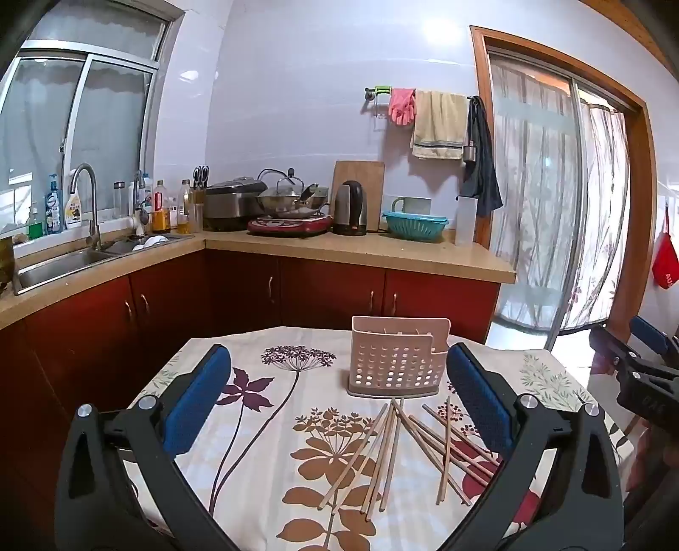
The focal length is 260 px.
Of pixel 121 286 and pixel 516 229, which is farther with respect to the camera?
pixel 516 229

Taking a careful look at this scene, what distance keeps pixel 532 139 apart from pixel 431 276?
128.1cm

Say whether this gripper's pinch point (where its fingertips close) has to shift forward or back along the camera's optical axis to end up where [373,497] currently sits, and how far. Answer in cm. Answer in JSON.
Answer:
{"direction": "forward", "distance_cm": 11.4}

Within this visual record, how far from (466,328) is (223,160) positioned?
5.266ft

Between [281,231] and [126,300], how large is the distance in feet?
2.005

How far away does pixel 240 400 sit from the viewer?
41.6cm

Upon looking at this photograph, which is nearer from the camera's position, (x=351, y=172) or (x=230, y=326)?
(x=230, y=326)

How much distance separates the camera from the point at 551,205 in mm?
1172

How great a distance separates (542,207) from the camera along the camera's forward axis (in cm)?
120.1

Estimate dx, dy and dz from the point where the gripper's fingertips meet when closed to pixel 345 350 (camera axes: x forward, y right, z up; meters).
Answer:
(0.481, 0.015, -0.151)

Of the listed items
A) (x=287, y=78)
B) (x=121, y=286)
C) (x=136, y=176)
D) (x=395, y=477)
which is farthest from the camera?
(x=287, y=78)

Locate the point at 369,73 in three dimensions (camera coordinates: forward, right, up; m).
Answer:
(1.083, 0.160, 1.062)

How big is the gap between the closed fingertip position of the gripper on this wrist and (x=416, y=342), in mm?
318

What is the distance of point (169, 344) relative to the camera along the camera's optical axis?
78.8 centimetres

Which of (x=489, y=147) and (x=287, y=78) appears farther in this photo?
(x=287, y=78)

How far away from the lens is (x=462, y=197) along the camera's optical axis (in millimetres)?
947

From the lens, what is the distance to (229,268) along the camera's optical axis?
0.945 meters

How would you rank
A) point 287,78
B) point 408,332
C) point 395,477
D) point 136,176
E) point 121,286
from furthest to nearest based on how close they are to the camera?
point 287,78 > point 136,176 > point 121,286 > point 408,332 > point 395,477

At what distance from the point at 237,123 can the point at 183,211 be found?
2.375 feet

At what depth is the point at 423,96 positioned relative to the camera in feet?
3.196

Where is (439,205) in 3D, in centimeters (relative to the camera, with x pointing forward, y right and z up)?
(119.3, 49.2, 33.4)

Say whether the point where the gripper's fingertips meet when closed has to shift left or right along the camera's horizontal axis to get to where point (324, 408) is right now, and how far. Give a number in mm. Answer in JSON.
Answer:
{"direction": "left", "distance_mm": 26}

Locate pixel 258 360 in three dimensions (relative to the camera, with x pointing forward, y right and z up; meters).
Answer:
(0.543, -0.181, -0.194)

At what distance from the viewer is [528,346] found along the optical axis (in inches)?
54.77

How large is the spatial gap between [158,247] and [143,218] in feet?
1.445

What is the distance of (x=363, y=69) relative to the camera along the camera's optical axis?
1.084 m

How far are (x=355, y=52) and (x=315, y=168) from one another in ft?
2.448
